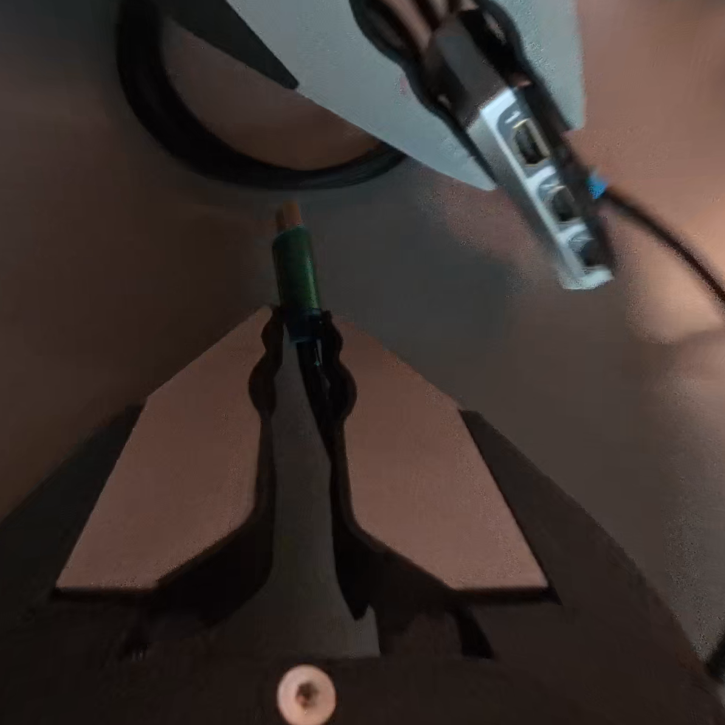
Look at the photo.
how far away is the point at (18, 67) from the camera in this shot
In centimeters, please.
Approximately 16.0 cm.

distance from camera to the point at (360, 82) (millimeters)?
It's about 128 mm away.

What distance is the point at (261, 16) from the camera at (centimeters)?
Maybe 12.0 cm.

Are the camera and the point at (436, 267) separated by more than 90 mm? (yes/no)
yes

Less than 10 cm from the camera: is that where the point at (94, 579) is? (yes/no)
yes

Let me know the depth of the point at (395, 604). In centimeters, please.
Around 7.2 cm.

